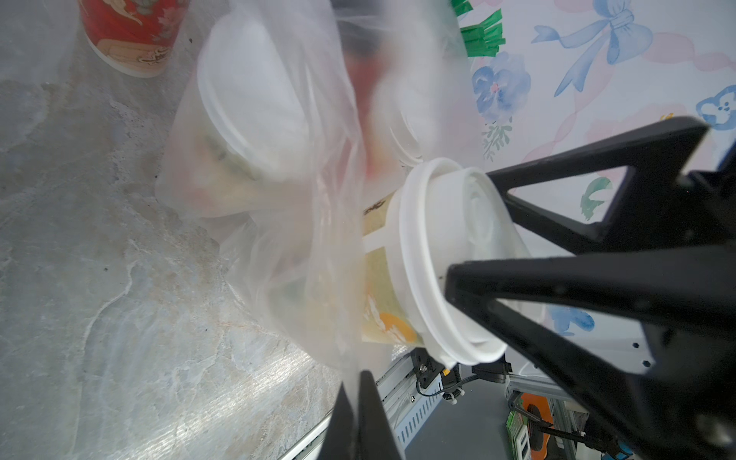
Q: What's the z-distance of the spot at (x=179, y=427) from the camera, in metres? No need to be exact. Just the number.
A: 0.23
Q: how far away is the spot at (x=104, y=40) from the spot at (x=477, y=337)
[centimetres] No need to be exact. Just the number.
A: 34
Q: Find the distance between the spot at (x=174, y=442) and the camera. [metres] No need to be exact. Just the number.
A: 0.23
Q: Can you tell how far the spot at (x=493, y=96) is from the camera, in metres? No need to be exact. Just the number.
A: 0.66
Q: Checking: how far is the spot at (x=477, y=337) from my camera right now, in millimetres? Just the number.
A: 100
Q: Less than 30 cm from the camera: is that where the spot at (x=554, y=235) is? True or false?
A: True.
